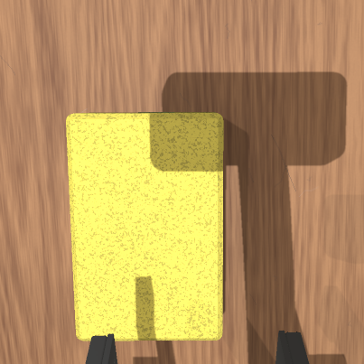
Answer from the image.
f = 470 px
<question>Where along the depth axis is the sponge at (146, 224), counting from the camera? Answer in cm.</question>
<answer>approximately 17.0 cm</answer>
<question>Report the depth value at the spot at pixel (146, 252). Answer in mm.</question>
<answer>approximately 172 mm</answer>
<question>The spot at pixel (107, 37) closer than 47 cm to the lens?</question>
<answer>yes</answer>
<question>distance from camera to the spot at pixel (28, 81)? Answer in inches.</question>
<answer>approximately 7.8 in</answer>
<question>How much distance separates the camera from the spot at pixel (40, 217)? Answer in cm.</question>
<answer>approximately 20.8 cm</answer>
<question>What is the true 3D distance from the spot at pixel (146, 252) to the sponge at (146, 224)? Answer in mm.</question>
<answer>approximately 10 mm</answer>
